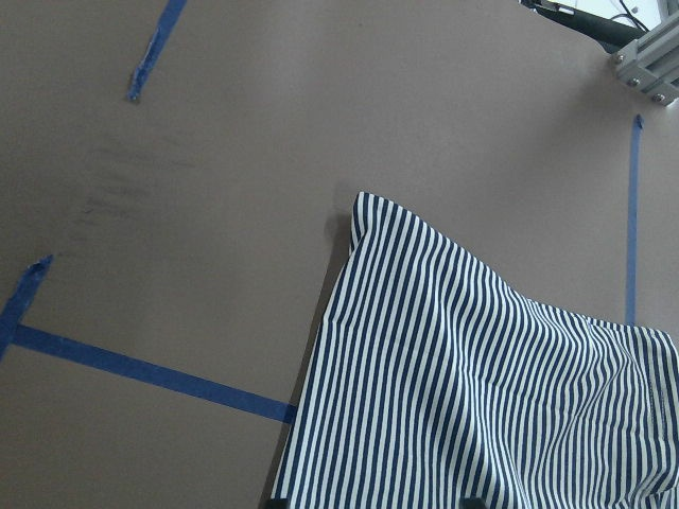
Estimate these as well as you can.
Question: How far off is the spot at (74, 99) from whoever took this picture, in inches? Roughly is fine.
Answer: 11

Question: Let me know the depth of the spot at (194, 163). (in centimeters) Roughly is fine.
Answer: 30

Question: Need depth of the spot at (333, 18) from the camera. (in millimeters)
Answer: 369

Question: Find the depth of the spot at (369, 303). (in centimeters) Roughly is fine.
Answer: 31

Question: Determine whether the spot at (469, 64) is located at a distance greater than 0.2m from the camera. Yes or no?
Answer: yes

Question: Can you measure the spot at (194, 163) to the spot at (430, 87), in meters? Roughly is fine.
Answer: 0.20

